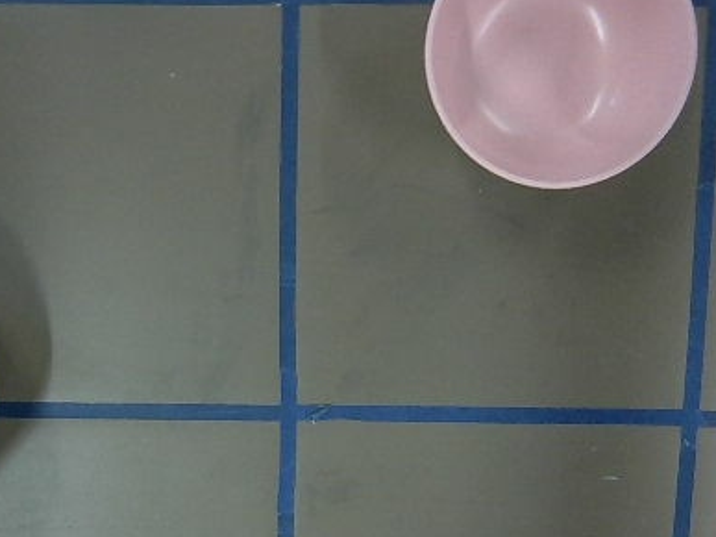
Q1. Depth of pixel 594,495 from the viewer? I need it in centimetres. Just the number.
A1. 52

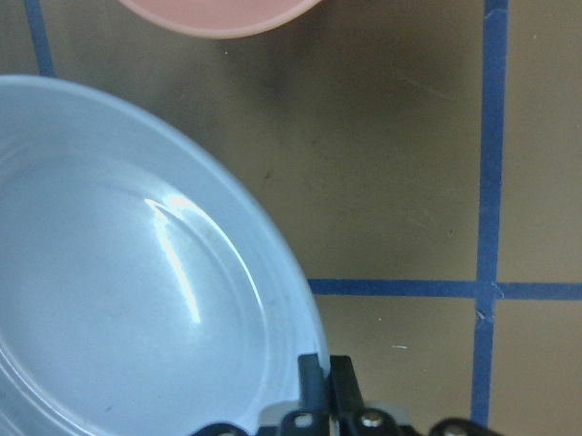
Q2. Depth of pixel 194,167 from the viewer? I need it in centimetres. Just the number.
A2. 19

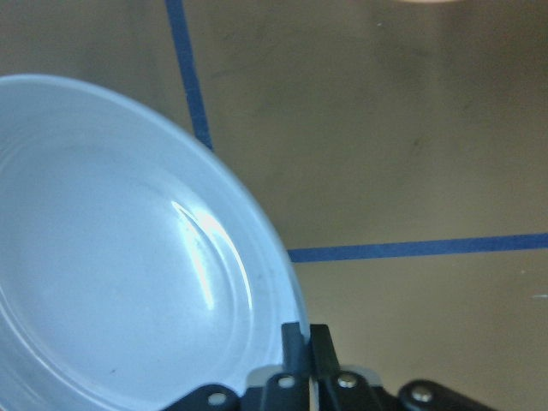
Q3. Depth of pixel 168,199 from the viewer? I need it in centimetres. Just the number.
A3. 21

